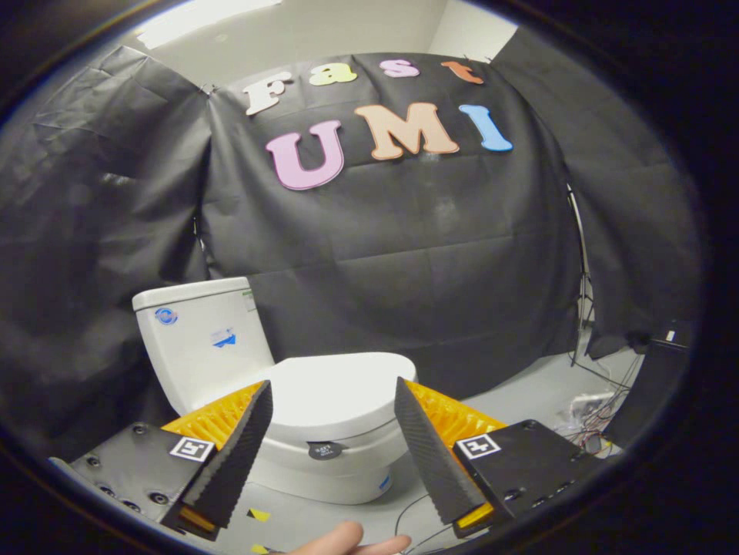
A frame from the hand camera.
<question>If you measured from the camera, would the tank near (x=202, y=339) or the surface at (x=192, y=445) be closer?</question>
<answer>The surface at (x=192, y=445).</answer>
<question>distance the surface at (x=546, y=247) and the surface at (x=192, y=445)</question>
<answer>Around 106.6cm.</answer>
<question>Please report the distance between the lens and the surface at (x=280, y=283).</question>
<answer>Around 84.8cm.</answer>
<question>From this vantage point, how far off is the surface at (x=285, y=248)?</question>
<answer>Around 84.6cm.</answer>
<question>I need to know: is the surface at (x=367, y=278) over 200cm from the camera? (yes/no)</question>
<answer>No.</answer>
